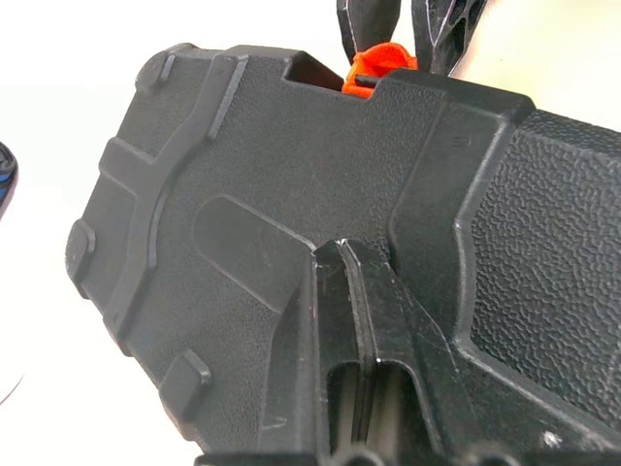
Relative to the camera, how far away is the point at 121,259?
171mm

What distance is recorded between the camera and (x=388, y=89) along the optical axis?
104mm

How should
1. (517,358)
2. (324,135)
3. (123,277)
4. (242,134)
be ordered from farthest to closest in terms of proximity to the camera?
(123,277) > (242,134) > (324,135) > (517,358)

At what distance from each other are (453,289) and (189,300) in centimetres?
9.2

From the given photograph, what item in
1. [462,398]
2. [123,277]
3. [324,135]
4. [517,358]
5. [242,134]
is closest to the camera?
[462,398]

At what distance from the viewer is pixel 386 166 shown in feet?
0.335

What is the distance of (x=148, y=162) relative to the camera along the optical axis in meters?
0.168

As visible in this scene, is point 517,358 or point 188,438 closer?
point 517,358

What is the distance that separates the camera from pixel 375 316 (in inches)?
2.63

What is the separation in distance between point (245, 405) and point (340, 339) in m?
0.069

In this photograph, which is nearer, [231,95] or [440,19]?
[440,19]

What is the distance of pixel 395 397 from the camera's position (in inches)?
2.32

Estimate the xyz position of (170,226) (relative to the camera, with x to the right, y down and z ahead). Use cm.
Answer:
(-5.6, -0.3, 15.3)

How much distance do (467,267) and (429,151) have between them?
0.099ft

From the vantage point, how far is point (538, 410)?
7.6 cm

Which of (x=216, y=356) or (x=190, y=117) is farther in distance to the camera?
(x=190, y=117)

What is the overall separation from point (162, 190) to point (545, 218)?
13.5 cm

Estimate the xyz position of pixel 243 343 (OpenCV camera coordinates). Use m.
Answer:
(-0.021, 0.034, 0.119)

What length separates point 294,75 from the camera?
131mm

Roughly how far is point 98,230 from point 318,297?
0.160 metres

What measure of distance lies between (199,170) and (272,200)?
0.042 m

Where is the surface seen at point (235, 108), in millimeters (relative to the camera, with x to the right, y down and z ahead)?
(-28, -47, 142)

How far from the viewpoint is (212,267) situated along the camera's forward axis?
0.133 metres
